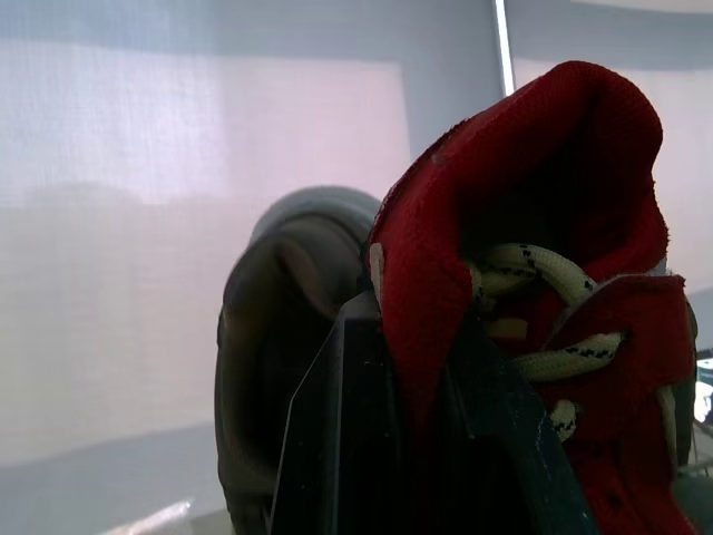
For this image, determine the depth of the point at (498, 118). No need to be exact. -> around 3in
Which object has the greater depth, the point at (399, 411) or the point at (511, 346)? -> the point at (511, 346)
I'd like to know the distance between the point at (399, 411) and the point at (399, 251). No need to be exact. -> around 1in
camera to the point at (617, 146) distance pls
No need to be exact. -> around 3in
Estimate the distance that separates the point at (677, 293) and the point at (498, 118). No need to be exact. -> around 2in
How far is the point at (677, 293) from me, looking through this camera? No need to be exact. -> around 3in
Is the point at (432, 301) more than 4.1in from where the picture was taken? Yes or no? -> no
